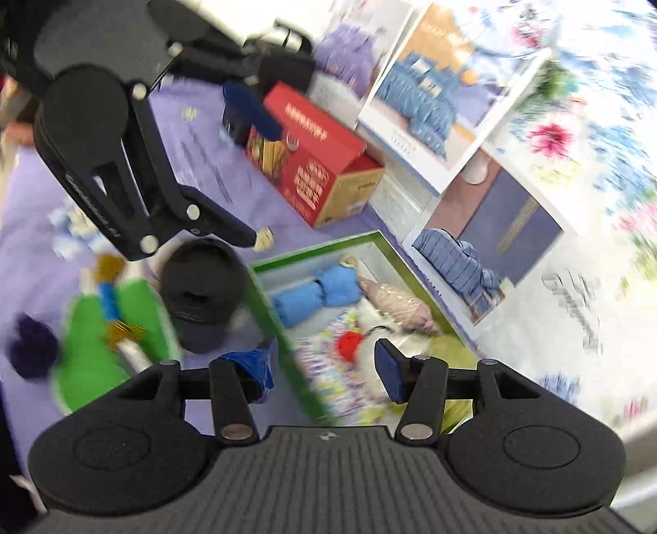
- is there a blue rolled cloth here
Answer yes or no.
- yes
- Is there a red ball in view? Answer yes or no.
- yes
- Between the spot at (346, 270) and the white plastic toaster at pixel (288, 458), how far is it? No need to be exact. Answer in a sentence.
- I can't see the white plastic toaster here.
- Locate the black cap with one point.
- (201, 292)
